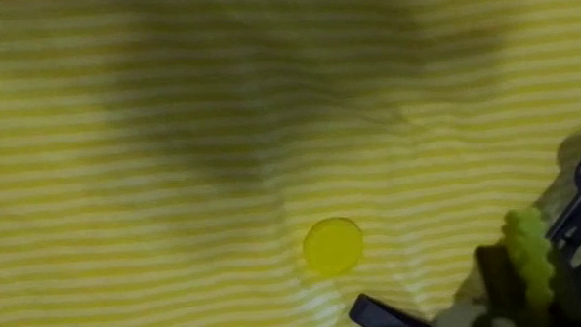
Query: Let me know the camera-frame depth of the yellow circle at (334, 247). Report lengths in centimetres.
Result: Around 37.1 centimetres
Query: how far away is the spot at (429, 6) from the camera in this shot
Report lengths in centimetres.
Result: Around 33.5 centimetres
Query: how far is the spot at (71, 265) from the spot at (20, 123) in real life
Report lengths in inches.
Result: Around 2.8 inches
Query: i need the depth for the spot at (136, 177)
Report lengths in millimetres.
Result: Around 348 millimetres
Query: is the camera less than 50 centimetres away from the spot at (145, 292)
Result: Yes
